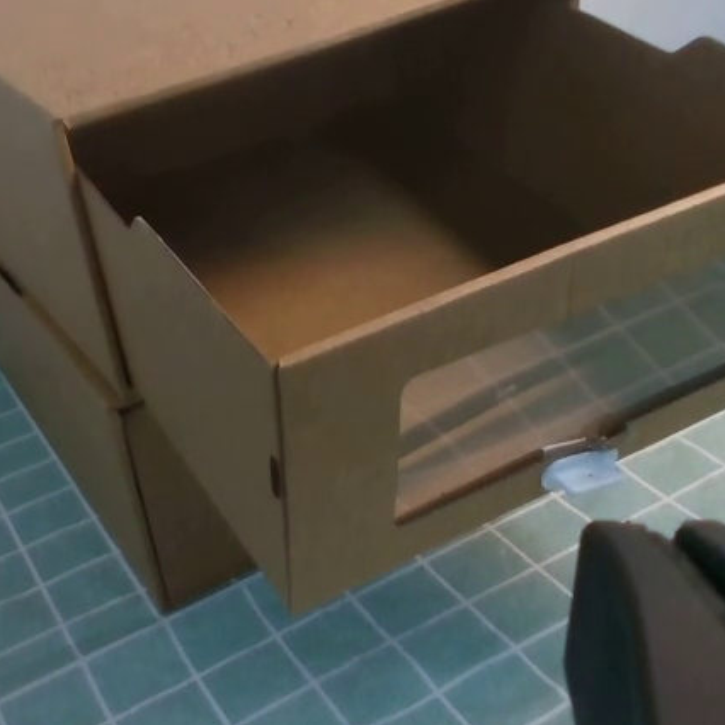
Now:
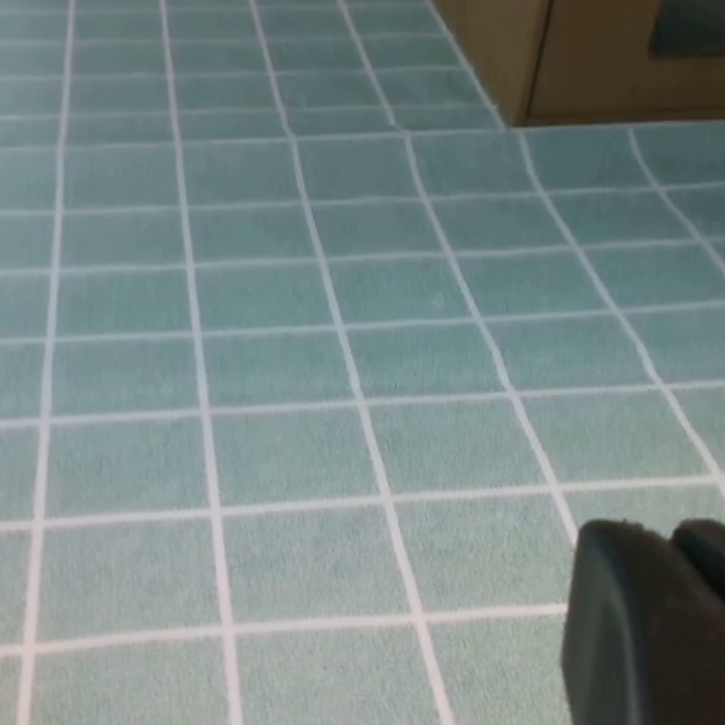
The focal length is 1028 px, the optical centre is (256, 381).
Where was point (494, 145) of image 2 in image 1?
[152, 636]
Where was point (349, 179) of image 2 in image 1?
[50, 724]
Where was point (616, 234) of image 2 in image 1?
[255, 703]
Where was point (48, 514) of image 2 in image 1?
out of view
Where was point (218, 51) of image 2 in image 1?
out of view
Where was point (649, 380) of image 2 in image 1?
out of view
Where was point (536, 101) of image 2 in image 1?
[170, 593]
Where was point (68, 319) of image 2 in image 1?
out of view
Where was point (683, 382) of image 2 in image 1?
out of view
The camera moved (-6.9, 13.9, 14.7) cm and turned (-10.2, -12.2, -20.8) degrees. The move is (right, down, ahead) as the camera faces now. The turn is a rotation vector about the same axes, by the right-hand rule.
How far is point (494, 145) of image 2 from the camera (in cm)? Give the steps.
Same point in image 1: (152, 636)
Lens distortion: small
With the camera's turn undone = (152, 636) rotated by (10.2, 12.2, 20.8) degrees = (318, 438)
Shift in y = 438 - 145 = 293 px
Pixels from centre = 438 - 381 = 57 px
Depth = (focal length * move down - pixels from centre * move ahead) / shift = (1028 * 13.9 - 57 * 14.7) / 293 = (14289.2 - 837.9) / 293 = 13451.3 / 293 = 45.9 cm
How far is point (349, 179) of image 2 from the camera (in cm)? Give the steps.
Same point in image 1: (50, 724)
Lens distortion: small
With the camera's turn undone = (50, 724) rotated by (10.2, 12.2, 20.8) degrees = (202, 476)
Shift in y = 476 - 179 = 297 px
Pixels from centre = 476 - 381 = 95 px
Depth = (focal length * move down - pixels from centre * move ahead) / shift = (1028 * 13.9 - 95 * 14.7) / 297 = (14289.2 - 1396.5) / 297 = 12892.7 / 297 = 43.4 cm
